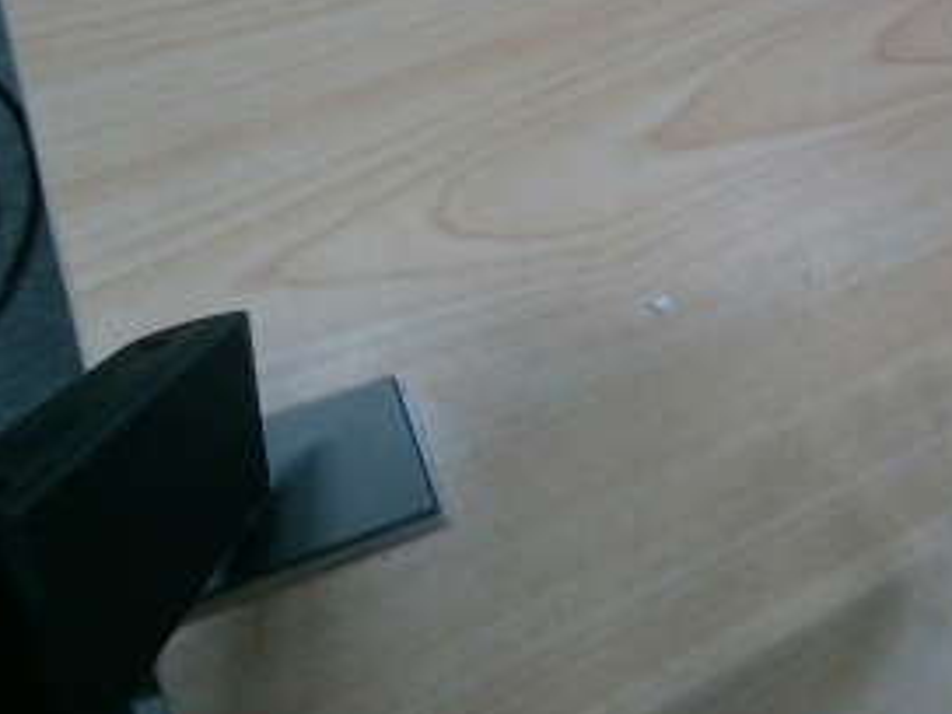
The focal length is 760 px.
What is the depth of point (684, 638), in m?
0.099
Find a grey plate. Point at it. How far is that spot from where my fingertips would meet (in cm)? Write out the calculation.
Where the fingertips would meet: pixel (628, 369), depth ≈ 11.4 cm
Grey plate: pixel (351, 481), depth ≈ 10.4 cm
Ahead = object depth − fingertip depth = 10.4 − 11.4 = -1.0 cm
Right of the fingertips ≈ -3.9 cm
Down from the fingertips ≈ 1.5 cm
Total distance = √(ahead² + right² + down²) = √((-1.0)² + (-3.9)² + 1.5²) = 4.3 cm
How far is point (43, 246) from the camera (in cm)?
85.2
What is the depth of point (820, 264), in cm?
13.1
